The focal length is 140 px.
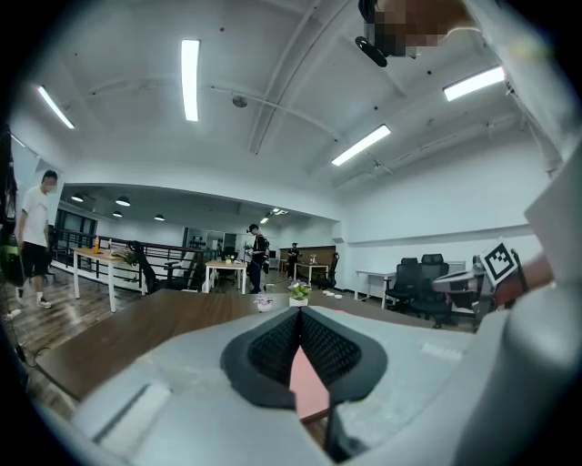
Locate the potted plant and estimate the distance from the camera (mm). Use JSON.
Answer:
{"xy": [297, 294], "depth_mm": 577}

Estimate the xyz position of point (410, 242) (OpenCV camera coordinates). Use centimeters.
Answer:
(237.5, 15.3, 228.3)

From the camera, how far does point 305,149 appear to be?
9.011ft

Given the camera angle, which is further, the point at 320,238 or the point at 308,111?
the point at 320,238

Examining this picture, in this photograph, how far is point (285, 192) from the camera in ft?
10.247

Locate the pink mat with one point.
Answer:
(309, 387)

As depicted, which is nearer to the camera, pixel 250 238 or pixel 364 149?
pixel 364 149

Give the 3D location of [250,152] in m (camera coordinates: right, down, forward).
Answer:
(-0.989, -1.898, 2.786)

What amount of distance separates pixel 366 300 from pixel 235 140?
469.4 centimetres

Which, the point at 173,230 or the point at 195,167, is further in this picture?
the point at 173,230

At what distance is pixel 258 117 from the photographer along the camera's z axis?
6.216ft

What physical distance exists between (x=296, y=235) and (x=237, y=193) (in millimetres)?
3706

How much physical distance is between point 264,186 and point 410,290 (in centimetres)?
325.6

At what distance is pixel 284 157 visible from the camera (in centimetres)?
302.8

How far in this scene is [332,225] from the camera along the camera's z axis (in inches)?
159.64

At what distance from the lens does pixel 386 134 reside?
1471 mm

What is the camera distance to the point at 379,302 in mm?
2649

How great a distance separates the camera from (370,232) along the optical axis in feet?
10.013

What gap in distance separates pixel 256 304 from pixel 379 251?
3.116m
